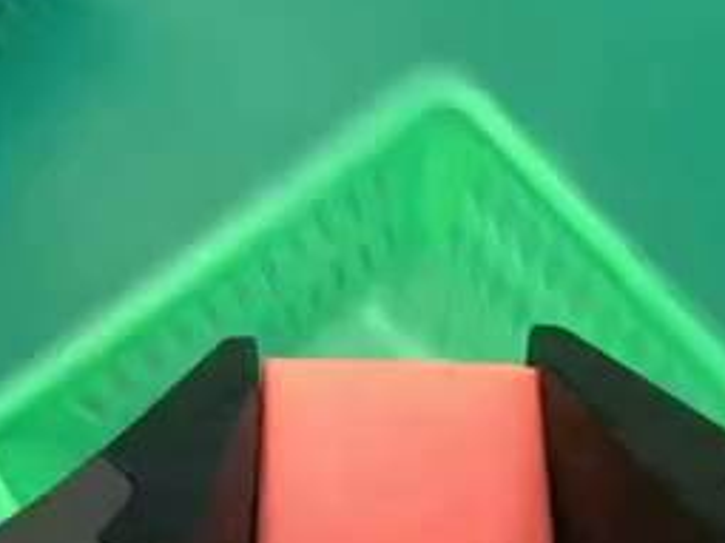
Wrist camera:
<question>Quick sanity check: the spot at pixel [533, 439] more than 60 mm out from the camera? Answer yes or no.</question>
<answer>yes</answer>
<question>Distance of the spot at pixel [490, 382] from camera < 50 mm? Answer yes or no.</question>
<answer>no</answer>
<question>What is the direct line distance between the red block at [399, 510] and the spot at pixel [172, 308] in mm? No need to be exact.</question>
<answer>84 mm</answer>
